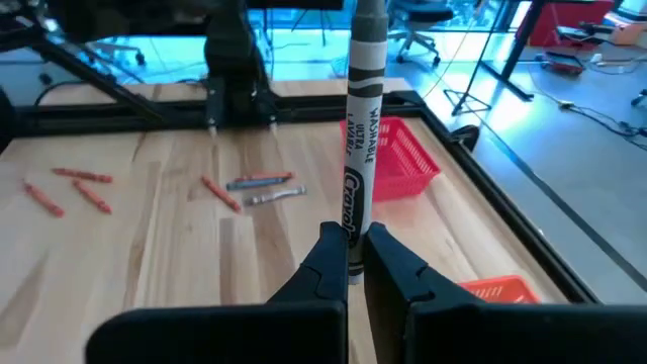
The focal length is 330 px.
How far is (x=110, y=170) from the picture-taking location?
48.7 centimetres

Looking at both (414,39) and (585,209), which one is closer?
(585,209)

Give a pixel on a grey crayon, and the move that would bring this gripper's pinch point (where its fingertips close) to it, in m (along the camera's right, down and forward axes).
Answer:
[360,111], offset (-0.003, -0.035, -0.030)

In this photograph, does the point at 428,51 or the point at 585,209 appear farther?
the point at 428,51

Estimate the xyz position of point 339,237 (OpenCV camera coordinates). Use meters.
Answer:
(0.003, 0.016, 0.093)

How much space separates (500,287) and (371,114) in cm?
34.2

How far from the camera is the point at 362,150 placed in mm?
84

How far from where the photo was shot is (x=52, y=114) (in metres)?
0.55

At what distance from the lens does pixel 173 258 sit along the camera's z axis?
38.9cm

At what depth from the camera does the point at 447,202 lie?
507mm

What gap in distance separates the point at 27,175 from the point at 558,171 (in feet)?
8.34

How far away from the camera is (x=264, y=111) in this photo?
1.962 ft

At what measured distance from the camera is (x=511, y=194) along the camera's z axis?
190.1cm

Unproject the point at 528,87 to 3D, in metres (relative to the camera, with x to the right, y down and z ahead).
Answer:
(1.863, -0.886, 3.057)

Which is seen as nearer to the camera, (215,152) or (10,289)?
(10,289)

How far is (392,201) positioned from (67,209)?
44.7 centimetres

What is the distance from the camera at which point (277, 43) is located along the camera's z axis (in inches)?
122.32

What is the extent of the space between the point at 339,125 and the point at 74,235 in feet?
1.47
